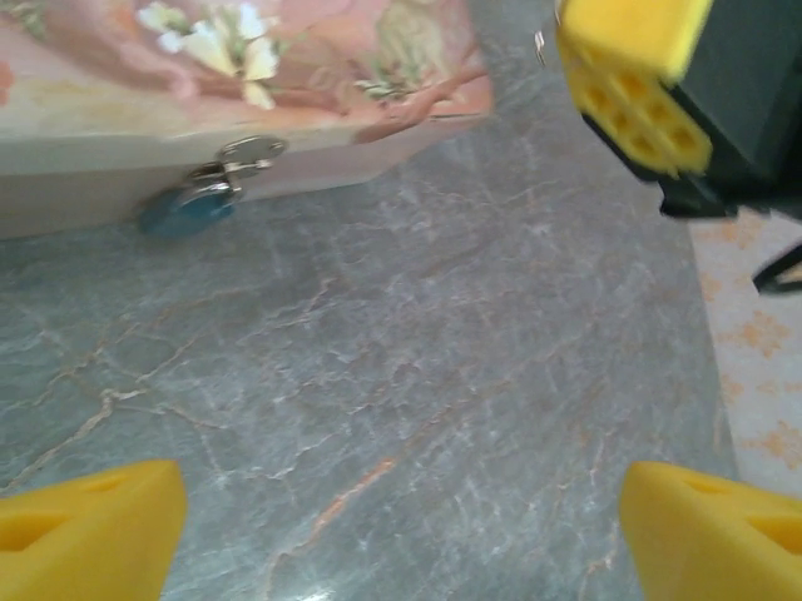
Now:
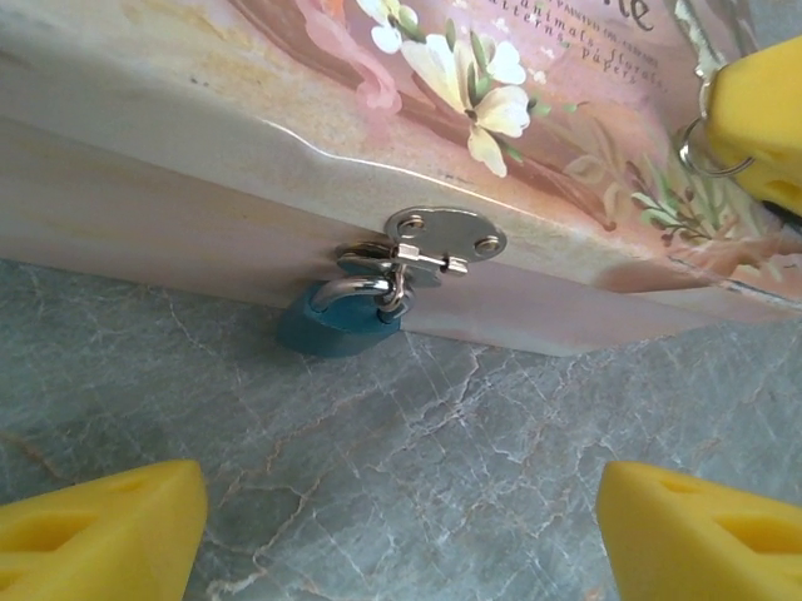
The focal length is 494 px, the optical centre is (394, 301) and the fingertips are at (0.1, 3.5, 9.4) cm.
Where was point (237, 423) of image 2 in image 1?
[136, 291]
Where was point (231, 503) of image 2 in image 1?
[126, 341]
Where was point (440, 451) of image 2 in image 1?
[286, 341]
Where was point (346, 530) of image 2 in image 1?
[208, 377]
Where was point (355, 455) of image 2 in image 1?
[222, 329]
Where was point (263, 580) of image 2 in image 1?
[143, 396]
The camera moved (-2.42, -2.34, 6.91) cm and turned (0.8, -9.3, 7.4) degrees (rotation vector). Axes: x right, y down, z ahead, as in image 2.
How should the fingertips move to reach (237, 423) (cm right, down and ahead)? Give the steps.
In image 1: (136, 291)
Lens distortion: small
Without the rotation = (136, 291) rotated by (-0.8, 9.3, -7.4) degrees = (232, 324)
Disparity in y = 324 − 423 = -99 px
Pixels from centre = 324 − 301 = 23 px
Depth = (focal length × move down − pixels from centre × move ahead) ÷ disparity = (494 × (-2.34) − 23 × 6.91) ÷ (-99) = (-1155.96 − 158.93) ÷ (-99) = -1314.89 ÷ (-99) = 13.3 cm
Right of the camera = (x − centre x) × depth ÷ focal length = (237 − 394) × 13.3 ÷ 494 = -4.2 cm
Down from the camera = (y − centre y) × depth ÷ focal length = (423 − 301) × 13.3 ÷ 494 = 3.3 cm
From the fingertips = (right, down, depth) − fingertips = (-4.2, 3.3, 13.3) − (0.1, 3.5, 9.4) = (-4.3, -0.2, 3.9) cm
Between the fingers? no
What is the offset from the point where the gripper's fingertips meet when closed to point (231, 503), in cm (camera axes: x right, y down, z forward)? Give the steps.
In image 1: (126, 341)
Lens distortion: small
Without the rotation = (126, 341) rotated by (-0.8, 9.3, -7.4) degrees = (229, 372)
Disparity in y = 372 − 503 = -131 px
Pixels from centre = 372 − 301 = 71 px
Depth = (focal length × move down − pixels from centre × move ahead) ÷ disparity = (494 × (-2.34) − 71 × 6.91) ÷ (-131) = (-1155.96 − 490.61) ÷ (-131) = -1646.57 ÷ (-131) = 12.6 cm
Right of the camera = (x − centre x) × depth ÷ focal length = (231 − 394) × 12.6 ÷ 494 = -4.2 cm
Down from the camera = (y − centre y) × depth ÷ focal length = (503 − 301) × 12.6 ÷ 494 = 5.2 cm
From the fingertips = (right, down, depth) − fingertips = (-4.2, 5.2, 12.6) − (0.1, 3.5, 9.4) = (-4.3, 1.7, 3.2) cm
Between the fingers? no
